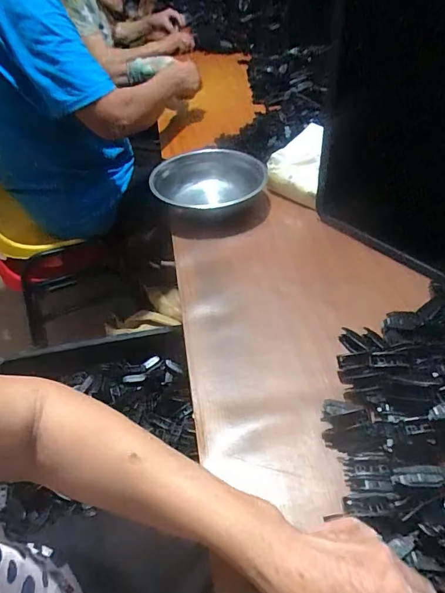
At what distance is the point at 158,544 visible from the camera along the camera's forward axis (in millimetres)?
492

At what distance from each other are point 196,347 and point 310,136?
0.483m

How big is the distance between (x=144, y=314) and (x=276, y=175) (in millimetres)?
604

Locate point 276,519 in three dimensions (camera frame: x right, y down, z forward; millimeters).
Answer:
(39, 162, 304)

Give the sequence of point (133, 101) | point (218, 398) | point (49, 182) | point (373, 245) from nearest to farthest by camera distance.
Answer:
point (218, 398), point (373, 245), point (133, 101), point (49, 182)

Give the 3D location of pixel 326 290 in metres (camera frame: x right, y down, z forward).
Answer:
(0.151, -0.009, 0.604)

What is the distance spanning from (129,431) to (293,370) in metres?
0.232

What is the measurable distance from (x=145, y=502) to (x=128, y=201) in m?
0.949

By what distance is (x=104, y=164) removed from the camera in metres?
0.943

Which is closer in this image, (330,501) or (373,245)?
(330,501)

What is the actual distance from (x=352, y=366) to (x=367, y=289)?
160mm

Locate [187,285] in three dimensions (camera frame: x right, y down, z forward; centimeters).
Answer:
(-5.2, -1.7, 61.9)

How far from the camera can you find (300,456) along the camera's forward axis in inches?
16.49

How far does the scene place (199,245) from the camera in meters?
0.690

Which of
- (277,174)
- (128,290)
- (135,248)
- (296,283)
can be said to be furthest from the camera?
(135,248)

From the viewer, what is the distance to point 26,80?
0.744 metres

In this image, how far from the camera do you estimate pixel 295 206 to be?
2.477ft

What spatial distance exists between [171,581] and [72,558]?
11.4cm

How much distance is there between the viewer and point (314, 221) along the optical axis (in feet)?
2.385

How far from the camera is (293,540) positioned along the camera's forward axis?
0.293 m

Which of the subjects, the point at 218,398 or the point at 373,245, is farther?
the point at 373,245

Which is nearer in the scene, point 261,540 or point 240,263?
point 261,540

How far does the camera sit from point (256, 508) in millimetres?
306
